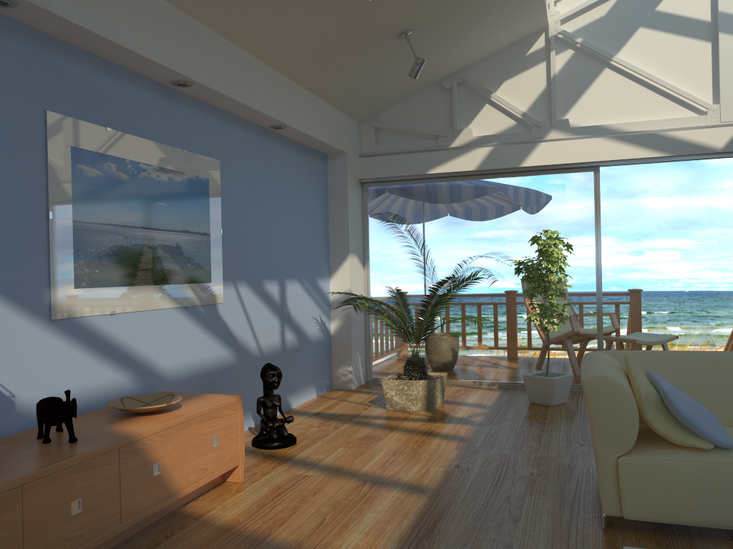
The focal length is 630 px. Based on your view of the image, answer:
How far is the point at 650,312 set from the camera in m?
11.5

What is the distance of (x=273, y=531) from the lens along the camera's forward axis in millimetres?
2694

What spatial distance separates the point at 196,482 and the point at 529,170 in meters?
4.06

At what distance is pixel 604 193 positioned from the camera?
459 inches

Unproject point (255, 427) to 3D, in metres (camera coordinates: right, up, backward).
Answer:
(-0.80, -1.09, -4.54)

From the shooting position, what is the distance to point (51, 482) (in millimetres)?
2160

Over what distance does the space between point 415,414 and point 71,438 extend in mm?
2839

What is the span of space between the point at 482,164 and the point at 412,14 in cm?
168

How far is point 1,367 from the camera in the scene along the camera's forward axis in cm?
260

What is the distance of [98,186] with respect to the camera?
3125 millimetres

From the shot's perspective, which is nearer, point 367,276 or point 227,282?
point 227,282

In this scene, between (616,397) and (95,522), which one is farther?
(616,397)

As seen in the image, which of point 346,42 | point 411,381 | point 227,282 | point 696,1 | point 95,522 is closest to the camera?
point 95,522

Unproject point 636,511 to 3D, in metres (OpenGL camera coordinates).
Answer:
(1.08, -0.95, -2.54)

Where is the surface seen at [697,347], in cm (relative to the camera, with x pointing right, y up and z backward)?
(583, -129, -1118)

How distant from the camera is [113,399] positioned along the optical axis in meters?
3.21

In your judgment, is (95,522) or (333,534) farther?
(333,534)

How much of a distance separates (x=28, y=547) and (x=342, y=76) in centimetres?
398

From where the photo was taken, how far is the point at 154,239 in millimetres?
3529

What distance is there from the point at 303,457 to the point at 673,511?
2.04 meters

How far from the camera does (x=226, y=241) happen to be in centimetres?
425

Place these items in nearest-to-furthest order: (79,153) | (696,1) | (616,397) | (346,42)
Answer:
(616,397), (79,153), (346,42), (696,1)

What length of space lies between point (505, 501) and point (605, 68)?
4074 millimetres
